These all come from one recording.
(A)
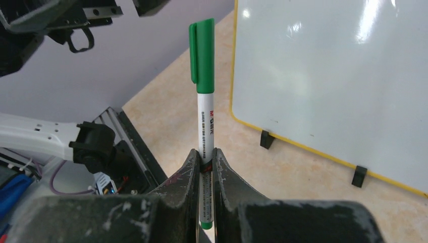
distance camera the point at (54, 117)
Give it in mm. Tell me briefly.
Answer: Close to 679 millimetres.
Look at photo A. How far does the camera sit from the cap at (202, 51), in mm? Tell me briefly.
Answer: 121 millimetres or so.
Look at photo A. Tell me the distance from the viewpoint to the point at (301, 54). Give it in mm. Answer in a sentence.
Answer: The point at (301, 54) sits about 320 millimetres away.
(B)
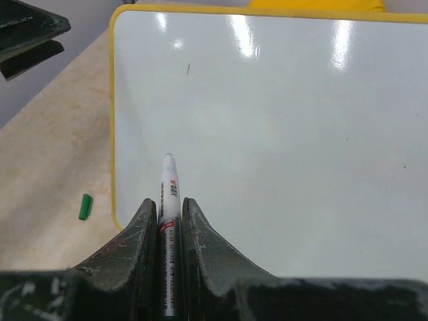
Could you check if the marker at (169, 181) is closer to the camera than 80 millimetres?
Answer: No
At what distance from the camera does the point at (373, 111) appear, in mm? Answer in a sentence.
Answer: The camera is 272 millimetres from the point at (373, 111).
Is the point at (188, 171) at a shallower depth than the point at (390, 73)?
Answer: No
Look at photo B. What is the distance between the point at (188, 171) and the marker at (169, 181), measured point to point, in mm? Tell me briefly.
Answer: About 200 millimetres, straight-line.
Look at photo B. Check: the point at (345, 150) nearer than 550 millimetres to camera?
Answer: Yes
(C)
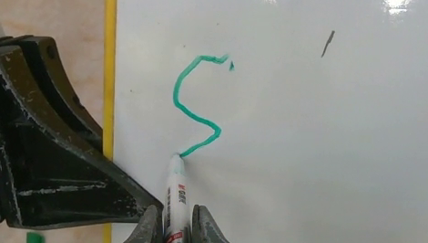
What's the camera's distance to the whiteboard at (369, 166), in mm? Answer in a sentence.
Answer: It's roughly 183 millimetres from the lens.
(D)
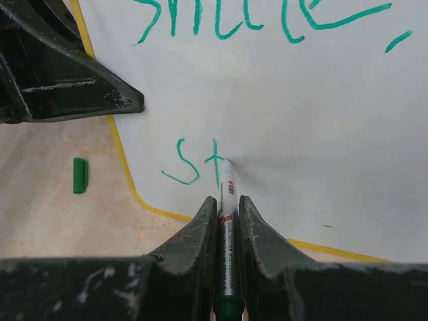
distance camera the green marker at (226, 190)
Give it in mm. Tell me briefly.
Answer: About 157 millimetres.
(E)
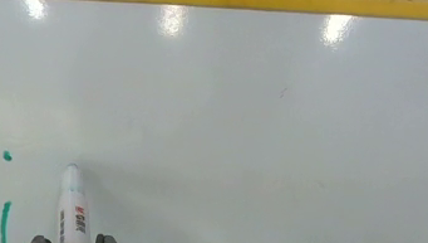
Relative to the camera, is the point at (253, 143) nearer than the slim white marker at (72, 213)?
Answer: No
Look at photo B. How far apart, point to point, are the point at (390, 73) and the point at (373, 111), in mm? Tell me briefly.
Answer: Roughly 29 millimetres.
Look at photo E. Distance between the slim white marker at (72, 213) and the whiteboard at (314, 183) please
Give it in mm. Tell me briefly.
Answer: Close to 89 millimetres.
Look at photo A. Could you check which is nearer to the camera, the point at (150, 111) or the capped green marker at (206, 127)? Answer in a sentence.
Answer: The capped green marker at (206, 127) is closer to the camera.
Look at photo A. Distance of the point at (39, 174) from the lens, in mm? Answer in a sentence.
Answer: I'd say 679 millimetres.
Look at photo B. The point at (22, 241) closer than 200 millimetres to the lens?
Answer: No
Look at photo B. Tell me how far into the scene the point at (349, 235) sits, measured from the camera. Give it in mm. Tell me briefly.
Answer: Depth: 310 millimetres.
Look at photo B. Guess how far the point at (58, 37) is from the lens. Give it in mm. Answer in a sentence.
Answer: It's 786 millimetres away.
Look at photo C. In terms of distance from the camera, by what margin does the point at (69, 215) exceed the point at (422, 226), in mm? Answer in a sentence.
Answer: The point at (69, 215) is farther by 31 millimetres.
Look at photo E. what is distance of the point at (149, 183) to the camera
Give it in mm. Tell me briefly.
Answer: 210 millimetres.
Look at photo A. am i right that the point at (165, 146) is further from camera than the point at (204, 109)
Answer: Yes
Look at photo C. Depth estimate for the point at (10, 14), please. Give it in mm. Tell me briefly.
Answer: Somewhere near 482 millimetres.
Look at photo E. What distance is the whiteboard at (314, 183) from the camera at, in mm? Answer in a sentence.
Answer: That's 204 millimetres.
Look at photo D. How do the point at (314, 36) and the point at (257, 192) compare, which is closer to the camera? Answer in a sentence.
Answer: The point at (314, 36) is nearer.
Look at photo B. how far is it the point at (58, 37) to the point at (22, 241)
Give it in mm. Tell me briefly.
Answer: About 513 millimetres apart.
